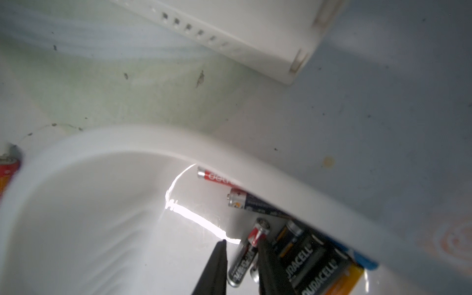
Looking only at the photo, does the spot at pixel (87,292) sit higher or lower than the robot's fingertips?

Lower

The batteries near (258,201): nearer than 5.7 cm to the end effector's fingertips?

Yes

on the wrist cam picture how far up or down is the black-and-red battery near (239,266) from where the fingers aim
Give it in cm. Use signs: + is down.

+1.7

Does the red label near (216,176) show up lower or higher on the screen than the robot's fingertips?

Higher

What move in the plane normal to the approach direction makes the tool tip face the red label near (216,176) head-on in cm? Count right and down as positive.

-1.3, -3.1

